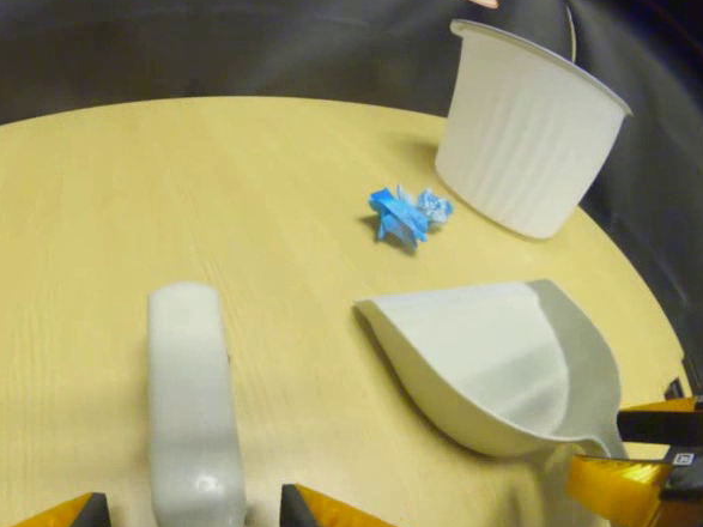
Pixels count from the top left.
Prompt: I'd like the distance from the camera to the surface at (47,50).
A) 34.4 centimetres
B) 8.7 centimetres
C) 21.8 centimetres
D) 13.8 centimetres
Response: A) 34.4 centimetres

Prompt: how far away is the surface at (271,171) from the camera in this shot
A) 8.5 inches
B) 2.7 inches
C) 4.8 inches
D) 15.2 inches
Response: D) 15.2 inches

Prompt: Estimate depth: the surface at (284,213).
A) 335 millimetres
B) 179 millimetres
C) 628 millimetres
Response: A) 335 millimetres

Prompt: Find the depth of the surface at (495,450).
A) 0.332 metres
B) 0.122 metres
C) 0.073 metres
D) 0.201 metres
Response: D) 0.201 metres

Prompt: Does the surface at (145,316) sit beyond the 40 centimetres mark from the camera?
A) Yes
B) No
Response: B) No

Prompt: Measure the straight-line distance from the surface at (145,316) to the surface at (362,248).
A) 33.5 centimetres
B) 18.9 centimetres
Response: B) 18.9 centimetres

